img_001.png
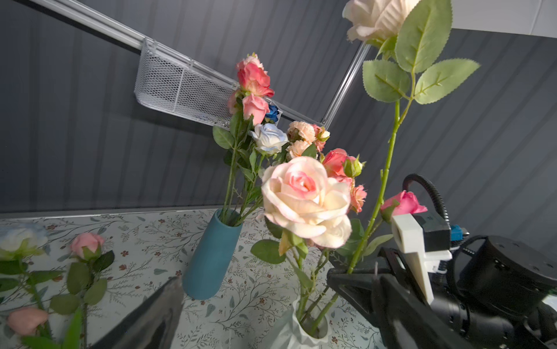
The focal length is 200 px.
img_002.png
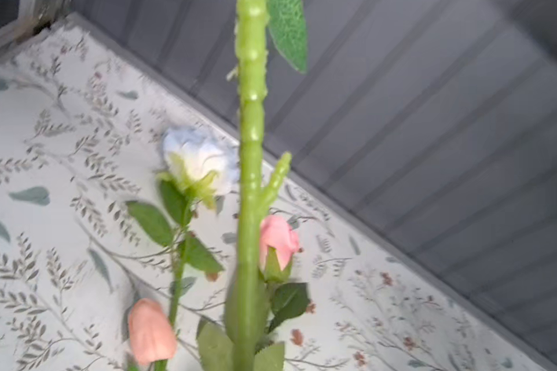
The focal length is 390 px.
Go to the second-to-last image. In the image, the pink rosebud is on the left.
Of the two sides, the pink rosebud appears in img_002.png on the left.
